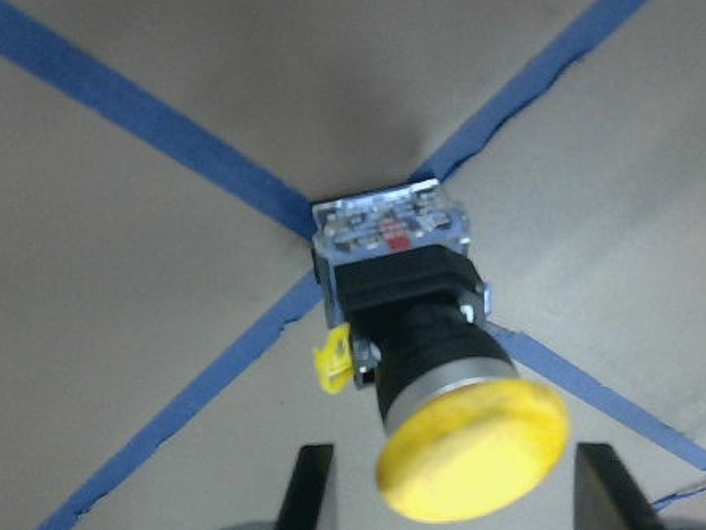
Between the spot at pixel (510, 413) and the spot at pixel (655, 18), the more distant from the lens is the spot at pixel (655, 18).
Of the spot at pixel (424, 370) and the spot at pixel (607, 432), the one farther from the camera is the spot at pixel (607, 432).
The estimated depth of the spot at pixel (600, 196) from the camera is 20.4 centimetres.
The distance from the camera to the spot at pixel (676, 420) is 29.9 centimetres.
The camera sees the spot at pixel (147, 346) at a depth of 20.5 centimetres.
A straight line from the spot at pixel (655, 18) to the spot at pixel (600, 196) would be 5.1 centimetres long.
